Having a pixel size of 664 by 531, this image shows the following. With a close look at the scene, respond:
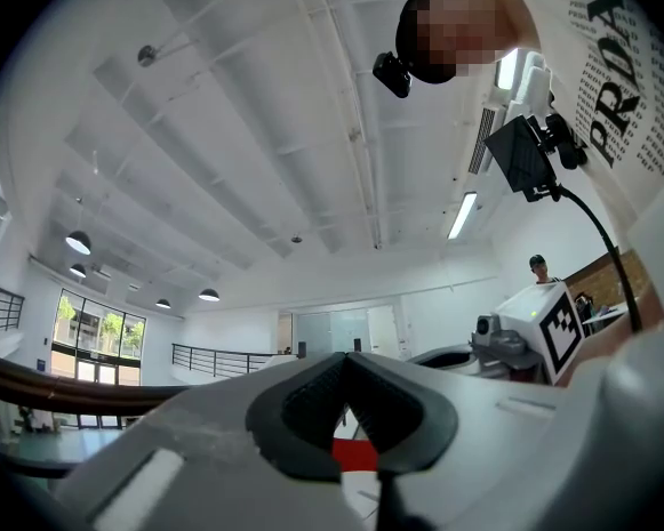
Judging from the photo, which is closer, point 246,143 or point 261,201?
point 246,143

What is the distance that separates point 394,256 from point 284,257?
3.079 m

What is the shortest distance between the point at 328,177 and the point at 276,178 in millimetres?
861

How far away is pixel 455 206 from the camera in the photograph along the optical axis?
292.6 cm

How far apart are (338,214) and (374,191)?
38.24 inches

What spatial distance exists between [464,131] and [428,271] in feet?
10.104

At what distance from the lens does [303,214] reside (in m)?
3.168

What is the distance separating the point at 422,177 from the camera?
2445 millimetres

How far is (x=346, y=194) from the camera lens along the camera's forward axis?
2.974 m

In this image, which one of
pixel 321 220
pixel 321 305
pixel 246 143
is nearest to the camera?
pixel 246 143

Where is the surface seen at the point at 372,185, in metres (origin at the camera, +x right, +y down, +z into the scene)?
(0.642, -1.298, 2.558)

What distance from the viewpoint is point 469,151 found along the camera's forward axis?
179.3cm

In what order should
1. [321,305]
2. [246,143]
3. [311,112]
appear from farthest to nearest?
[321,305]
[246,143]
[311,112]

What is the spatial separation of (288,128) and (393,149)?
1483 mm

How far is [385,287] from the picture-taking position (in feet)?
13.336

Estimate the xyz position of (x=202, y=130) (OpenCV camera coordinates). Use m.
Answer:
(-1.901, -1.963, 1.754)

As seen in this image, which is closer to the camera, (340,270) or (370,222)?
(370,222)

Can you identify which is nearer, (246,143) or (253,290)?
(246,143)

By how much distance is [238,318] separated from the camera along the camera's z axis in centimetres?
488.6

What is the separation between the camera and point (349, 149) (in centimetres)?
201.2

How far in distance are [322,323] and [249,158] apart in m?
4.876

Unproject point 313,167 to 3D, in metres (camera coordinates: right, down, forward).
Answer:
(-0.298, -1.567, 2.483)

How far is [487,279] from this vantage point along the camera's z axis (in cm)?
333.1
